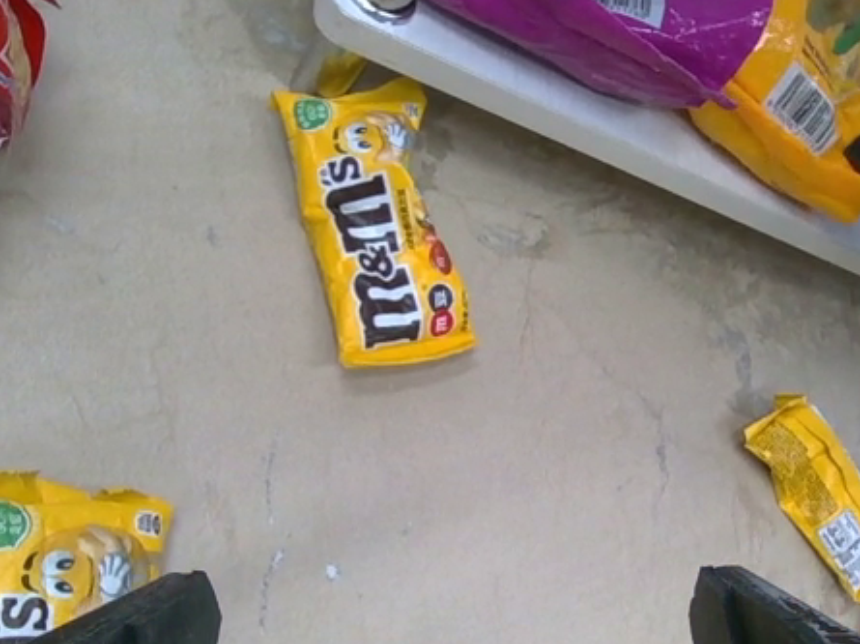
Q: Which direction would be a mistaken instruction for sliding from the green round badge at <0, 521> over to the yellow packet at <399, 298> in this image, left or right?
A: left
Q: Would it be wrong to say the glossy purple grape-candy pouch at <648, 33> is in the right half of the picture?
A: no
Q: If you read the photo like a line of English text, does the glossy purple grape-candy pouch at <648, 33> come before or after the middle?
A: after
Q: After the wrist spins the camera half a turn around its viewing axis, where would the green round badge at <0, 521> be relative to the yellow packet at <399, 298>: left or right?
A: right
